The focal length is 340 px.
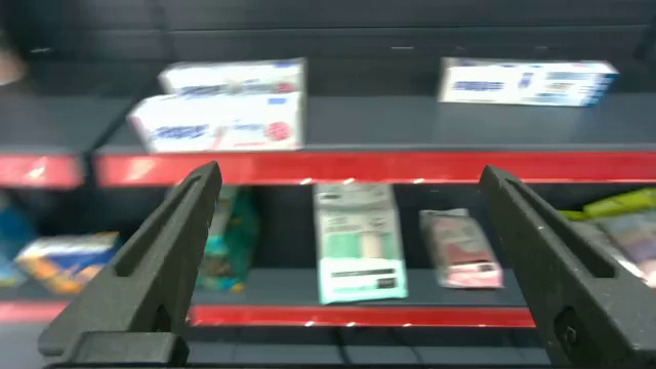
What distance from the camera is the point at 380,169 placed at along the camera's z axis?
0.43m

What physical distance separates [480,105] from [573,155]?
0.468 feet

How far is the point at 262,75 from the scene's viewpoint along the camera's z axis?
481 millimetres

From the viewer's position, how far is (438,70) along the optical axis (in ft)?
1.94

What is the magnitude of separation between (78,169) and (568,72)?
27.23 inches

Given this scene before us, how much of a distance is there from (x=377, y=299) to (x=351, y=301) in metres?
0.06

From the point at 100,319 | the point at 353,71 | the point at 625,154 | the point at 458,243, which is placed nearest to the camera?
the point at 100,319

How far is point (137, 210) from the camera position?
85.2cm

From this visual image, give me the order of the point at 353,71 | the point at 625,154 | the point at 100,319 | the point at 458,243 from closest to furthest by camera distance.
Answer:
the point at 100,319 → the point at 625,154 → the point at 353,71 → the point at 458,243

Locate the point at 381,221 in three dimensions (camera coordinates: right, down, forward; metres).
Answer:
(0.126, 0.071, 0.755)

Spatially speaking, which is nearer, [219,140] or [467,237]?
[219,140]

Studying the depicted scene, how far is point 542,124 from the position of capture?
44.8 centimetres

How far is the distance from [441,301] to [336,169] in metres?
0.45

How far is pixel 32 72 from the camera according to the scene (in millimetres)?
635

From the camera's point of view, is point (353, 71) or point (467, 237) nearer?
point (353, 71)

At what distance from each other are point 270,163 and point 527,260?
368 millimetres

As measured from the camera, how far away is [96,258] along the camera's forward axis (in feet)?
2.38

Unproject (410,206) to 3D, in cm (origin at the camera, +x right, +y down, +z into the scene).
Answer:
(23.0, 4.4, 91.0)

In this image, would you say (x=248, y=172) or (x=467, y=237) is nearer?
(x=248, y=172)

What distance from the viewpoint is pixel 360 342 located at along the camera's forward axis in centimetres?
104.4

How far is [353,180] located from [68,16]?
649 mm

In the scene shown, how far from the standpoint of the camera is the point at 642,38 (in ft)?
2.04

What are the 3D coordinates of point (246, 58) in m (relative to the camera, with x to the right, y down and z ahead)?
(-0.160, -0.265, 0.670)
